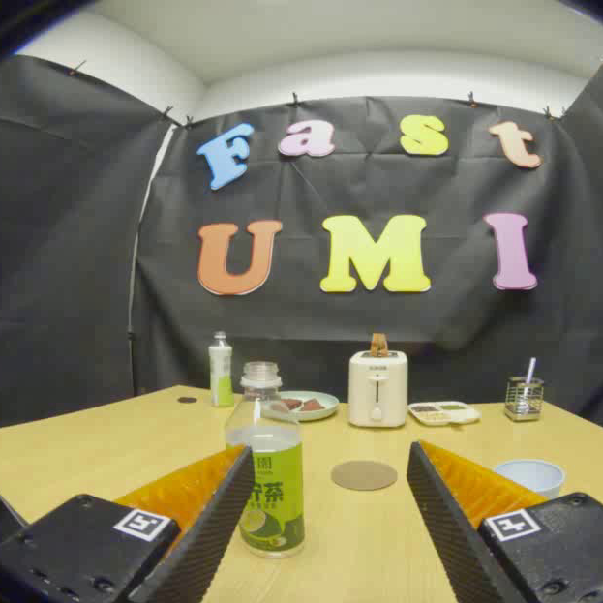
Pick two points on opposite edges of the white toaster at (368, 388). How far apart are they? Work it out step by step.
True span ≈ 12.0 cm
Opposite edges: (348, 388), (407, 388)
Apparent span = 407 - 348 = 59 px
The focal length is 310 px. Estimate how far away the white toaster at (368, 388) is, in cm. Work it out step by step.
Distance = focal length · true span / apparent span = 310 · 12.0 / 59 = 63.1 cm
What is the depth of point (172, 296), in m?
1.004
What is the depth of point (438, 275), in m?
0.919
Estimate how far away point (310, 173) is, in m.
1.000
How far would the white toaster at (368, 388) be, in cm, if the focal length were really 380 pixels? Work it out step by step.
Distance = focal length · true span / apparent span = 380 · 12.0 / 59 = 77.3 cm
